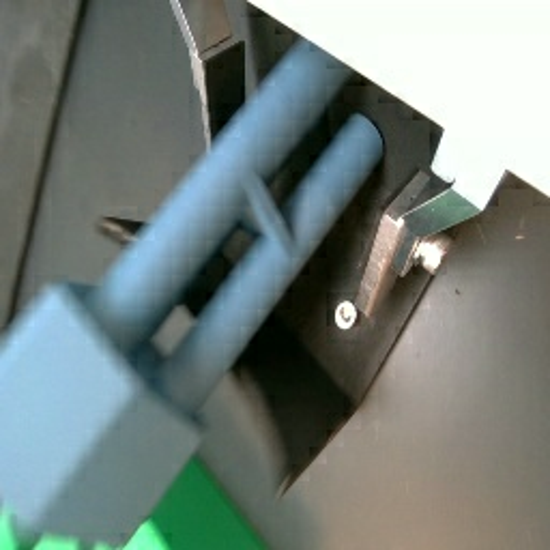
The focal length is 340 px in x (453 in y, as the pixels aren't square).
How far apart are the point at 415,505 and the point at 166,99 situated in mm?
240

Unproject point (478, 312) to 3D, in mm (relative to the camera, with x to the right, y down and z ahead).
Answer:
(88, 11, 139)

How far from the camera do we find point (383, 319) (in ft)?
0.505

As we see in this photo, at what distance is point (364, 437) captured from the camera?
0.544ft

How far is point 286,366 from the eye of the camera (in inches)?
5.96

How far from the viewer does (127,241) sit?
15.6 centimetres

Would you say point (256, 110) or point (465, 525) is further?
point (465, 525)

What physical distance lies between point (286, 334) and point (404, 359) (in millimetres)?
57

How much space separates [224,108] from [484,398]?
143mm

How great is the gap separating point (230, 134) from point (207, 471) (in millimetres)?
173

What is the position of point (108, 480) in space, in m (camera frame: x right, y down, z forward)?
(-0.047, 0.045, 0.099)

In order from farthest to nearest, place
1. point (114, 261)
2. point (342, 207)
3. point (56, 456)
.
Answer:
point (114, 261), point (342, 207), point (56, 456)

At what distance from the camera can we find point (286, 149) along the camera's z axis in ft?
0.384

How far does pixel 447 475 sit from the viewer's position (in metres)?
0.146

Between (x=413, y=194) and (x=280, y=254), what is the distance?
48 mm

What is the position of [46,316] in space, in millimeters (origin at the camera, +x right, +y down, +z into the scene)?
(-61, 8, 91)

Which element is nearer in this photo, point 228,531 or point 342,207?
point 342,207

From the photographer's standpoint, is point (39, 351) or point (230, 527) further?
point (230, 527)

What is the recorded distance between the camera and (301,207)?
128 mm

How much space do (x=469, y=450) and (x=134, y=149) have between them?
25.8 centimetres

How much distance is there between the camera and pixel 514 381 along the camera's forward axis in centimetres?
13.3

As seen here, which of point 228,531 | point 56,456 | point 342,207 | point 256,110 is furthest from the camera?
point 228,531

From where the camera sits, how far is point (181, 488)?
20.3 cm
